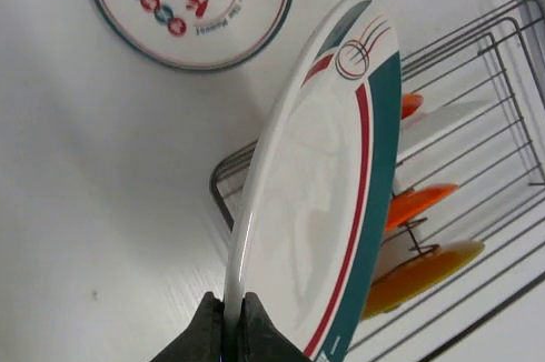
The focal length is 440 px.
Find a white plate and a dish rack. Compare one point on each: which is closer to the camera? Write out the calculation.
White plate: pixel (195, 17), depth ≈ 42.0 cm
Dish rack: pixel (513, 158), depth ≈ 53.2 cm
Comparison: 42.0 < 53.2
Answer: white plate
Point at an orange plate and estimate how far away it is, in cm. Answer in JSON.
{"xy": [409, 280], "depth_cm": 37.3}
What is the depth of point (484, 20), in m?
0.508
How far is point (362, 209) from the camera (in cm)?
24.0
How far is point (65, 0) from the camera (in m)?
0.406
